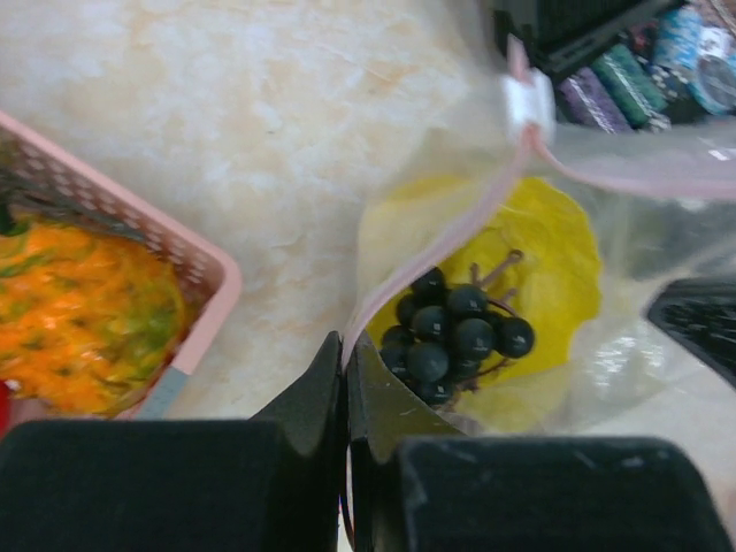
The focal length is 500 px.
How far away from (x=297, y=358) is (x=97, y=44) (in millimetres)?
269

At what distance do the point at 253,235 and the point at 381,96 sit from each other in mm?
171

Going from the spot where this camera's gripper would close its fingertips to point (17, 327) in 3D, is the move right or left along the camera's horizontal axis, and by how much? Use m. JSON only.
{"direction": "left", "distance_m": 0.151}

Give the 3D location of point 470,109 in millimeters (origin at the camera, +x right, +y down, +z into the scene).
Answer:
(94, -154, 463)

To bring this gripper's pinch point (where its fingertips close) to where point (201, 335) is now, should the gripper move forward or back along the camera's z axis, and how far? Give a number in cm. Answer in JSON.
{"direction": "forward", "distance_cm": 10.3}

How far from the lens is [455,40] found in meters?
0.475

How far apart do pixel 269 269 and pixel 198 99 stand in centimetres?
14.0

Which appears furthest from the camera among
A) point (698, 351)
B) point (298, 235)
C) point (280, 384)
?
point (298, 235)

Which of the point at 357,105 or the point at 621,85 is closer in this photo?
the point at 357,105

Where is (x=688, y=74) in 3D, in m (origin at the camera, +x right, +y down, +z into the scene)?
(0.303, -0.192, 0.479)

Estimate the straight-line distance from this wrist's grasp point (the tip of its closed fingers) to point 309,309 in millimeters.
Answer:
219

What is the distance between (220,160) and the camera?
0.363m

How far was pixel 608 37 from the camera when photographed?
467mm

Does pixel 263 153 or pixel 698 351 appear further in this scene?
pixel 263 153

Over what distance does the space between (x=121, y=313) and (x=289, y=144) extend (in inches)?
8.11

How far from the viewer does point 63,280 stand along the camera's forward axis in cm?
22.0

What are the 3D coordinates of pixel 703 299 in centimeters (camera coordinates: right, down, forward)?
(10.0, 0.7, 15.1)

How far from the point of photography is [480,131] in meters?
0.461

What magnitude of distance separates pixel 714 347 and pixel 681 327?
10 millimetres

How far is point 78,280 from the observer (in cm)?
22.3

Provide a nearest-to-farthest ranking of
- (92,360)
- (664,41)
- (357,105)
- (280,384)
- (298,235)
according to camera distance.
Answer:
(92,360) < (280,384) < (298,235) < (357,105) < (664,41)

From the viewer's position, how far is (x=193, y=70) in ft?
1.217

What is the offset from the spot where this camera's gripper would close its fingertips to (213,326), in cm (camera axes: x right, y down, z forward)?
(-7.5, 0.7, 10.7)

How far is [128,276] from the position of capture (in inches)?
9.29

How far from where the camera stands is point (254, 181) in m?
0.370

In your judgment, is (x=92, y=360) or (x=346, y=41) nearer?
(x=92, y=360)

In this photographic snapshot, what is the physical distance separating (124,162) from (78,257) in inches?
5.20
